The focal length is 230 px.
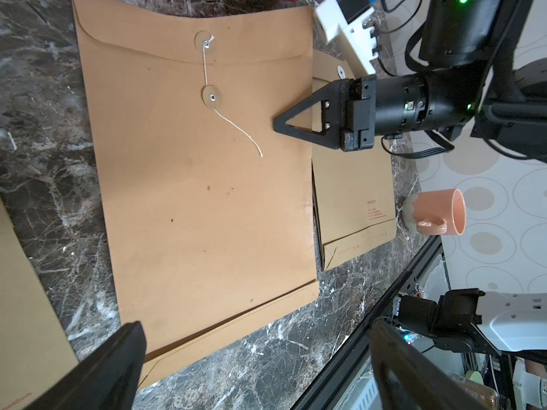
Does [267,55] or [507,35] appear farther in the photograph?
[267,55]

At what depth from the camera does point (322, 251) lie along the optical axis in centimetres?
36.5

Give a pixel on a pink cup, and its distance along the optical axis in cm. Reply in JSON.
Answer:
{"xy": [438, 212], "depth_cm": 49.2}

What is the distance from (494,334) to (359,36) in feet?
1.40

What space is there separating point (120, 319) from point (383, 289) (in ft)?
1.51

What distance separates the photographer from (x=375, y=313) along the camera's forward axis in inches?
17.84

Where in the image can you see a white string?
(250,138)

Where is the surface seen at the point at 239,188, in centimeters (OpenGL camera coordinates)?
(-4.2, 1.9, -27.2)

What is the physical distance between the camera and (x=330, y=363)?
368 millimetres

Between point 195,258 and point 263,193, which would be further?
point 263,193

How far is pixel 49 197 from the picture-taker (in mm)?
166

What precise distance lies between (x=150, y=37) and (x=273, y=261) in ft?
0.88

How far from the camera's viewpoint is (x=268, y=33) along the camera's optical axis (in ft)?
0.92

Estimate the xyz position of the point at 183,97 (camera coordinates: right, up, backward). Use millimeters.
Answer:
(-97, 107, -237)

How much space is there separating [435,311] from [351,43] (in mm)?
440

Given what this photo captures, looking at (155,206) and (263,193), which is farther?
(263,193)

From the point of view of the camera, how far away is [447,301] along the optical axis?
1.384ft

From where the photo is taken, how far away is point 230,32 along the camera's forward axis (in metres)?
0.26

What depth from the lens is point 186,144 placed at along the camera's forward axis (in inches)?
9.30
